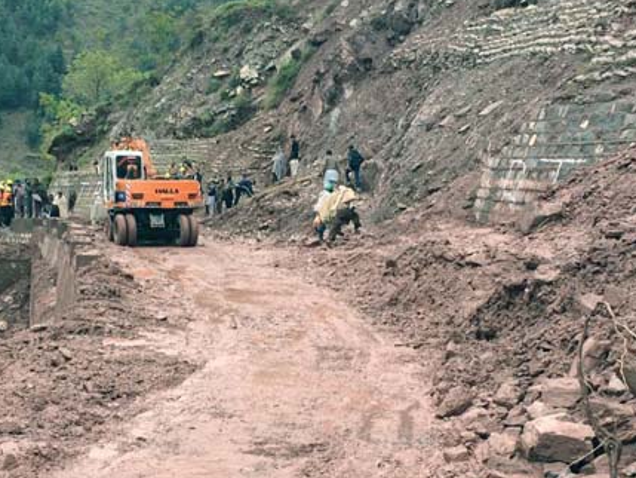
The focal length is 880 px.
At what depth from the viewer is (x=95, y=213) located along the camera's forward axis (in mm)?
26691

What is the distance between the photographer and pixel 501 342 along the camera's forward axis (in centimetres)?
943

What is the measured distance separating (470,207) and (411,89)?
29.6 feet

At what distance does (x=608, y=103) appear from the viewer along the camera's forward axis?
14371 mm

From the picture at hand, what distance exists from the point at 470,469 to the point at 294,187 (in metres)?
17.9

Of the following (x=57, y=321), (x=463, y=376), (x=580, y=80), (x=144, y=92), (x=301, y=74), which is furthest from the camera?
(x=144, y=92)

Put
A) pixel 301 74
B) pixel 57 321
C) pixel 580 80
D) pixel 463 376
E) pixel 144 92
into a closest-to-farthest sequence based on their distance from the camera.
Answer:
pixel 463 376 < pixel 57 321 < pixel 580 80 < pixel 301 74 < pixel 144 92

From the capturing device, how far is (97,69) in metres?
58.9

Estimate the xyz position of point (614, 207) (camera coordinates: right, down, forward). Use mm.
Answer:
(3820, -402, 11448)

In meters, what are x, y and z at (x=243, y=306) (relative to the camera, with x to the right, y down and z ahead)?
(-1.08, 0.99, 12.75)

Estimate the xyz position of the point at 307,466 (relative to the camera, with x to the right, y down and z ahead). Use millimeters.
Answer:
(-80, 1765, 6706)

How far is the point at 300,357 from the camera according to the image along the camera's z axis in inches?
402

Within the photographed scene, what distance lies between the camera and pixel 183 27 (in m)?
51.4

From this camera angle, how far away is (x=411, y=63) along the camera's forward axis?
25146 millimetres

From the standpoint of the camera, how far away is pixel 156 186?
18624 millimetres

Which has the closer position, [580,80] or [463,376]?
[463,376]

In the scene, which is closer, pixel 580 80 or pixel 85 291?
pixel 85 291

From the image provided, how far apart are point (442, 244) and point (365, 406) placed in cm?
570

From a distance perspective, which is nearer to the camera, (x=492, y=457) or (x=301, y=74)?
(x=492, y=457)

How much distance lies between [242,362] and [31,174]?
207 feet

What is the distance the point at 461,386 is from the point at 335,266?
7.81m

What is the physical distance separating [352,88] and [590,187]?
15716mm

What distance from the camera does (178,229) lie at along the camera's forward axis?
19.1m
